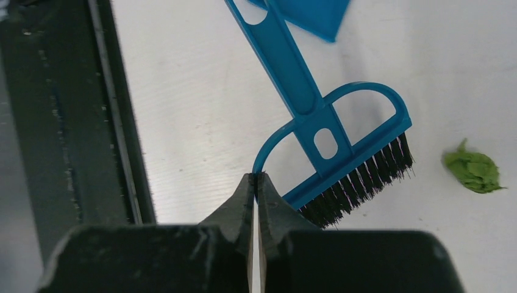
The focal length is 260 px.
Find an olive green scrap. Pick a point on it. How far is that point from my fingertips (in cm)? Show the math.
Where the fingertips would meet: at (254, 177), depth ≈ 14.9 cm
Olive green scrap: at (472, 171), depth ≈ 19.9 cm
Ahead = object depth - fingertip depth = 19.9 - 14.9 = 5.0 cm
Right of the fingertips ≈ 17.0 cm
Down from the fingertips ≈ 0.2 cm
Distance = sqrt(ahead^2 + right^2 + down^2) = sqrt(5.0^2 + 17.0^2 + 0.2^2) = 17.7 cm
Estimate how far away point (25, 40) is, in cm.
31.4
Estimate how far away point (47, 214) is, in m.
0.315
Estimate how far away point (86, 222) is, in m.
0.305
